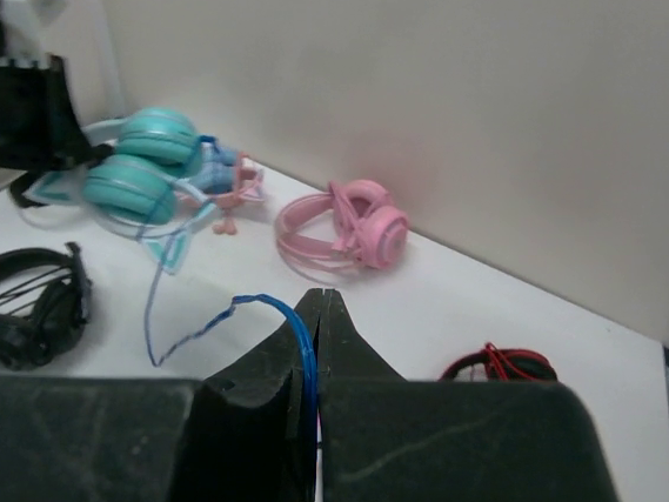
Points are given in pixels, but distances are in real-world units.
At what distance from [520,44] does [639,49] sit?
0.442ft

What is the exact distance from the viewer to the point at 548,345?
730 millimetres

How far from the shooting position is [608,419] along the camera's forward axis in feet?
2.150

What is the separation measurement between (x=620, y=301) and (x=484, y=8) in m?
0.517

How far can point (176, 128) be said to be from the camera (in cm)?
45.7

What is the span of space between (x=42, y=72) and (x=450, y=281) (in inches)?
25.05

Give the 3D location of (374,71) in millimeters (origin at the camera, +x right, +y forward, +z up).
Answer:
(61, 697, 274)

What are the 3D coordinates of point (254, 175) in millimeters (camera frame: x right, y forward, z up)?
(-142, 819, 134)

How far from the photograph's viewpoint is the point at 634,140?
595mm

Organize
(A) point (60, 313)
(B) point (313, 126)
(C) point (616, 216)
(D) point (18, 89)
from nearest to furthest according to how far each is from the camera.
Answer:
(D) point (18, 89) → (A) point (60, 313) → (C) point (616, 216) → (B) point (313, 126)

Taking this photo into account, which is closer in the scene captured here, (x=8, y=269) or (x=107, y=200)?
(x=107, y=200)

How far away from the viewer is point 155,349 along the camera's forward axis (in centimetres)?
61.6

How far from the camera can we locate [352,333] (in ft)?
0.345

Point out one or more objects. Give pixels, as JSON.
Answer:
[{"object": "thin dark-blue cable", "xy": [266, 299]}]

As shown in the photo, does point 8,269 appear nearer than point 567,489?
No

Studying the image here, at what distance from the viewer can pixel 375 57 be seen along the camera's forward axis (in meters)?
0.680

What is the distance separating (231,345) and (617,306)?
633mm

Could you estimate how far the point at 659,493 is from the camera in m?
0.593
